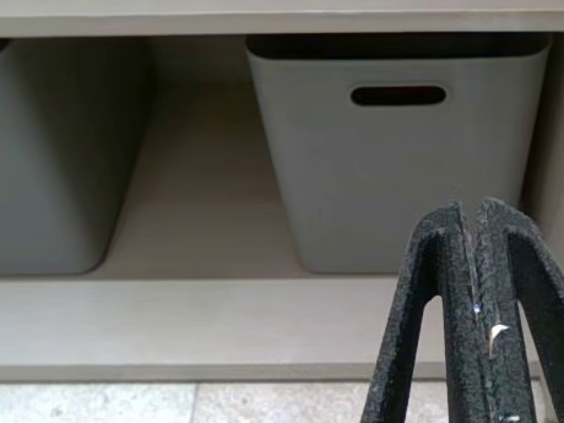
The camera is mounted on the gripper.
How far into the scene is point column 22, row 369, counting from the camera in inches? Just the number.
Answer: 34.0
What's the camera depth reading for point column 513, row 130 in inches? Just the number.
Answer: 27.1
Is point column 201, row 422 further away from the camera than point column 307, row 75? Reply YES or NO.
Answer: YES.
Determine the distance from point column 119, row 186 to point column 307, row 75. Report lengths in inches. Just the number.
Answer: 14.9
How far is point column 276, row 103 away from point column 513, row 130 in inches? Just the number.
Answer: 8.3
Which sits further from the lens, point column 276, row 103 or point column 119, row 186?
Answer: point column 119, row 186
What is the depth value of point column 198, row 80 in inches? Just the number.
Answer: 43.9
